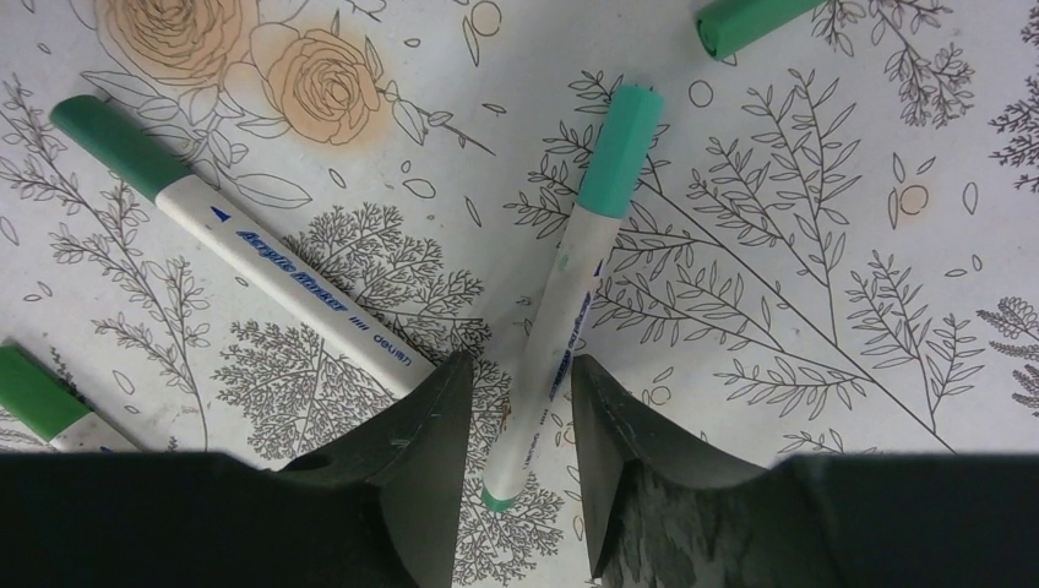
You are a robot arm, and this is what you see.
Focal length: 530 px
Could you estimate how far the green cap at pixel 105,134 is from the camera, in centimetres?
Approx. 13.1 centimetres
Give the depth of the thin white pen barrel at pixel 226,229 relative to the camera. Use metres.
Approx. 0.135 metres
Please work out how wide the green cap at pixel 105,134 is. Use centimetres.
Approx. 1.3 centimetres
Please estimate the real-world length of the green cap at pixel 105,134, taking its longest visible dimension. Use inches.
Approx. 1.2 inches
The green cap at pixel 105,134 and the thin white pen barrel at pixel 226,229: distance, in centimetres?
Approx. 3.7 centimetres
